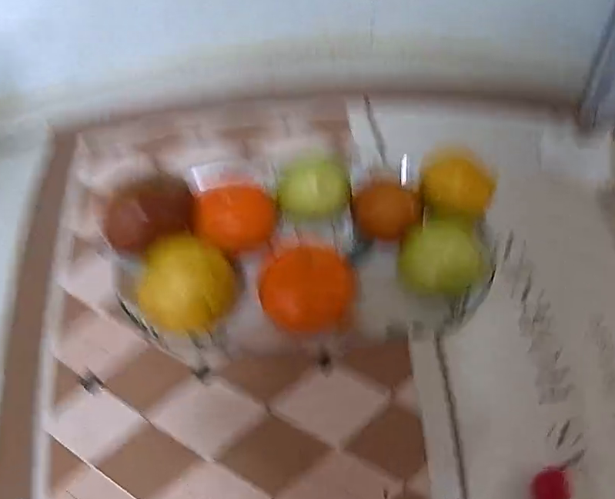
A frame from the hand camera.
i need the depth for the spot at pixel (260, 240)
It's 12.8 in away.

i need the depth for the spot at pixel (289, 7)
It's 16.3 in away.

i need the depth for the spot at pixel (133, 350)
It's 12.4 in away.

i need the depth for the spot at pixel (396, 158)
It's 16.8 in away.

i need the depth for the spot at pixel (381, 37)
It's 18.0 in away.

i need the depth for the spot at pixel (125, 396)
It's 11.6 in away.

